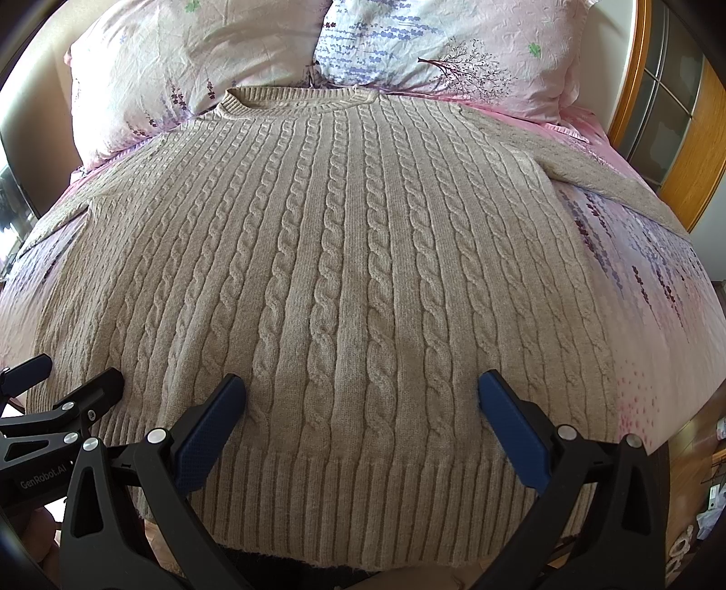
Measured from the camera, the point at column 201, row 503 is 8.1 cm away.
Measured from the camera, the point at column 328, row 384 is 11.4 cm away.
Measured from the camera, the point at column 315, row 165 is 21.0 cm away.
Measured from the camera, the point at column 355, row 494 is 8.9 cm away.
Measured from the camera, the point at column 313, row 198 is 18.4 cm away.
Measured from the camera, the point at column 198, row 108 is 30.8 cm away.
